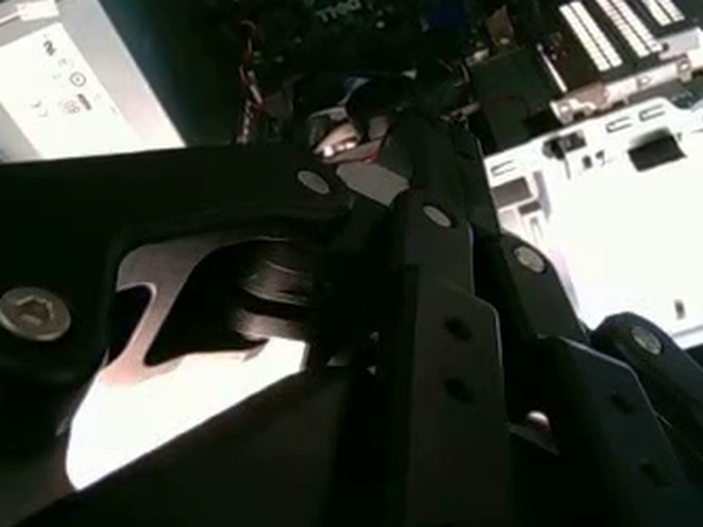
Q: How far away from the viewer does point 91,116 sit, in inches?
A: Approx. 14.1 inches
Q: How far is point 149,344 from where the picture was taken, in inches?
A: Approx. 4.0 inches
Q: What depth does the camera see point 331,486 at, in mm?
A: Approx. 77 millimeters
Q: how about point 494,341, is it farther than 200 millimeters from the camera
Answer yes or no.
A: No
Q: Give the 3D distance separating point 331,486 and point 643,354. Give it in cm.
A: Approx. 5.7 centimeters
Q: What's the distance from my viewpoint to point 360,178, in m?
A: Approx. 0.132 meters
